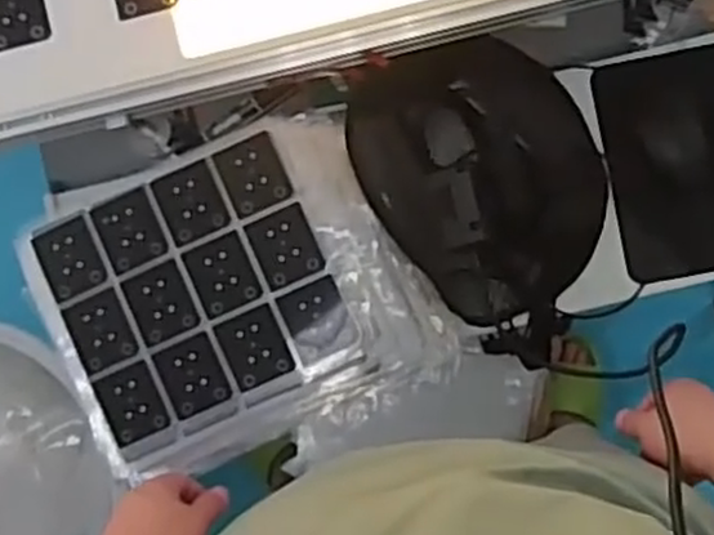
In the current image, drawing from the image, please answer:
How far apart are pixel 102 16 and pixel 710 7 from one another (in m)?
0.570

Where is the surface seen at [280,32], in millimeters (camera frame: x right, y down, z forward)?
(-64, -197, 786)

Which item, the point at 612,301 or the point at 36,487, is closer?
the point at 612,301

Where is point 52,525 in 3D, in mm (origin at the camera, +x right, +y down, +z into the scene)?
(-379, 321, 1169)

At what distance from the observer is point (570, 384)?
1.316 m

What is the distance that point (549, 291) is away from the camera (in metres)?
0.898

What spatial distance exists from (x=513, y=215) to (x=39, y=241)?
1.443ft

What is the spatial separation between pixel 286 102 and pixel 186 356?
0.891ft

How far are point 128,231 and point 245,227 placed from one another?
0.355ft

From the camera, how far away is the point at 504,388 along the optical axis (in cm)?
113.0

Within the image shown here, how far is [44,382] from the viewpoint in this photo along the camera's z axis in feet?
3.951

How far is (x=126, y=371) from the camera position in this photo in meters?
0.843

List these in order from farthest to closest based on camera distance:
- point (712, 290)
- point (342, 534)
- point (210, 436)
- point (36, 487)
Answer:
point (712, 290) > point (36, 487) > point (210, 436) > point (342, 534)

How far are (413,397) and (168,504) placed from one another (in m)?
0.448

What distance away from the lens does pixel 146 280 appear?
2.773ft

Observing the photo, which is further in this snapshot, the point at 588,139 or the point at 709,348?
the point at 709,348

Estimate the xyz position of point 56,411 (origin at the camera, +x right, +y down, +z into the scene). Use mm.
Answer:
(-386, 185, 1206)

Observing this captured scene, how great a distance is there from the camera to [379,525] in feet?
1.432

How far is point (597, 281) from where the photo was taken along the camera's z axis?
0.893 metres

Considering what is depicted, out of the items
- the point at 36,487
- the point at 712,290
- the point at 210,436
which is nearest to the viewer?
the point at 210,436

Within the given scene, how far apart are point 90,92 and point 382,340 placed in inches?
13.10

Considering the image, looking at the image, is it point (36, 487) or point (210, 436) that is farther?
point (36, 487)

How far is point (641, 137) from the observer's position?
35.87 inches
